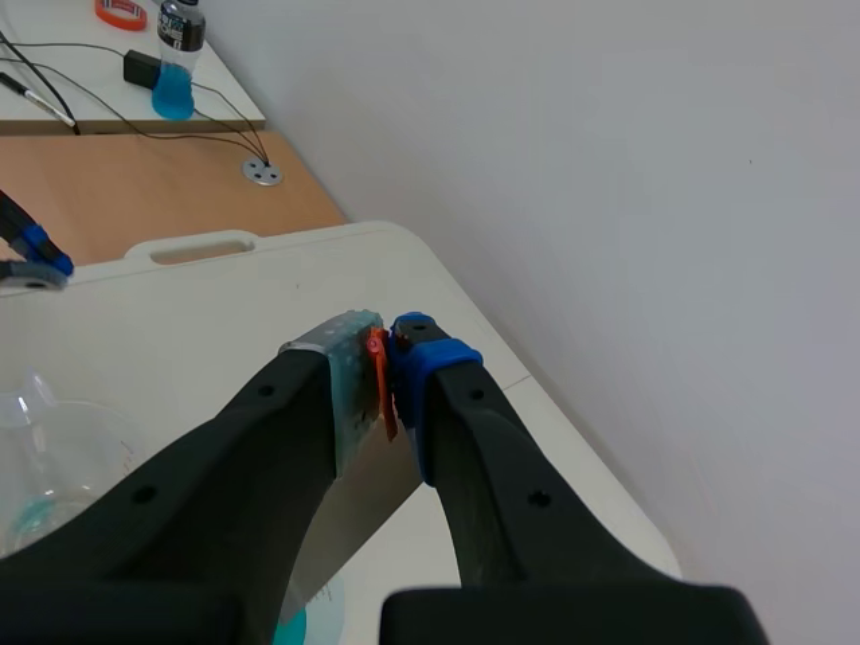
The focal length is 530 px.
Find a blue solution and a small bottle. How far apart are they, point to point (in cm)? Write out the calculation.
Blue solution: at (171, 94), depth ≈ 90.3 cm
Small bottle: at (186, 32), depth ≈ 81.7 cm
Gap in the image plane ≈ 9.0 cm
Depth gap = 90.3 − 81.7 = 8.6 cm
Total distance = √(gap in the image plane² + depth gap²) = √(9.0² + 8.6²) = 12.4 cm
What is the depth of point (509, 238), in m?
0.75
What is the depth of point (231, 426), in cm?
7.8
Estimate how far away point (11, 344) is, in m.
0.38
